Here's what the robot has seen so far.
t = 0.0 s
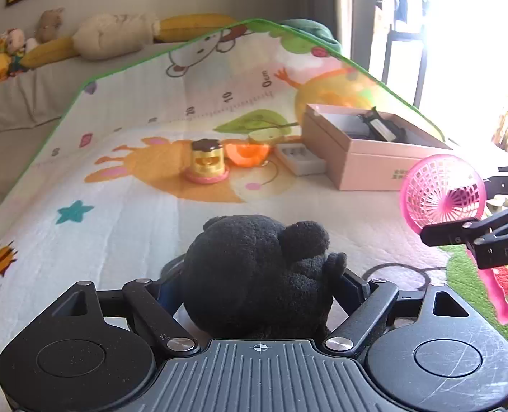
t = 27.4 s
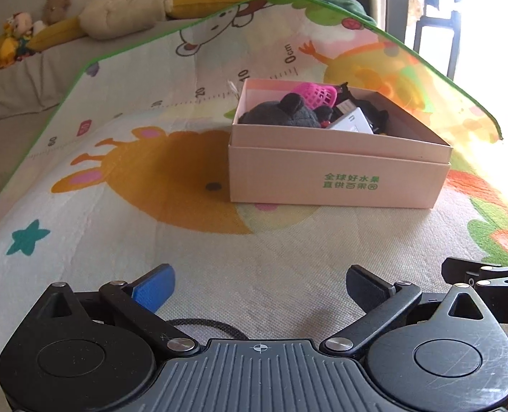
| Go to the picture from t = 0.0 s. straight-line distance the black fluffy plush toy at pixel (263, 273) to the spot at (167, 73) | 75.6 cm. |
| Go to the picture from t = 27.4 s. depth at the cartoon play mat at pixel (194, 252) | 18.3 cm. |
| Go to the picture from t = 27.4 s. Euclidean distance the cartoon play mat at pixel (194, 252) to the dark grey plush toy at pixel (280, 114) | 11.9 cm. |
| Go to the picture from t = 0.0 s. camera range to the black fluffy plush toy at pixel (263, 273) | 9.6 cm. |
